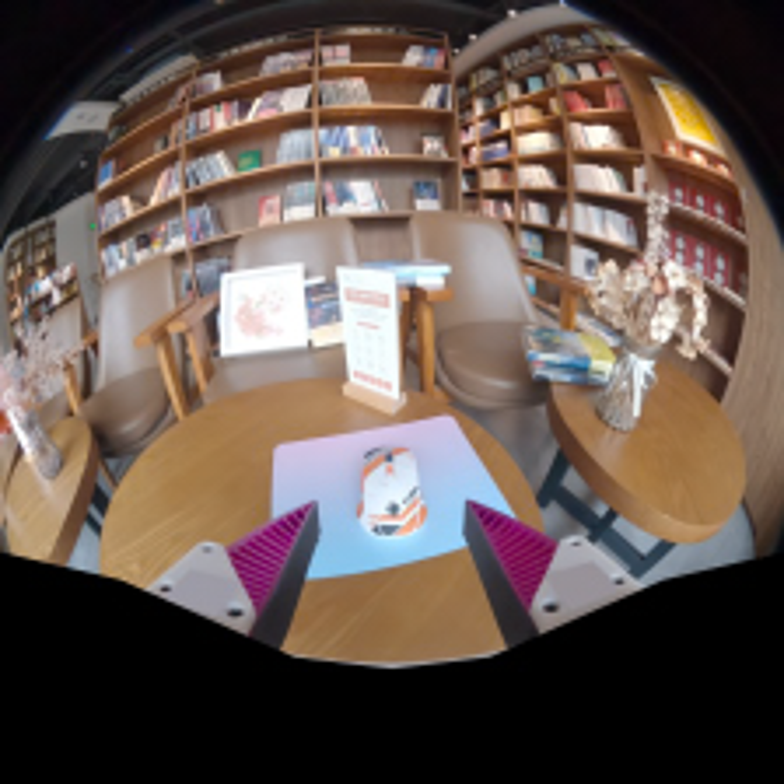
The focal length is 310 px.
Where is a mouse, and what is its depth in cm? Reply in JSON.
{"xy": [393, 505], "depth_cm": 28.4}
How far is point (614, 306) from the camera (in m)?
0.296
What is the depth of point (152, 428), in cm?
66.2
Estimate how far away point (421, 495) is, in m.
0.334
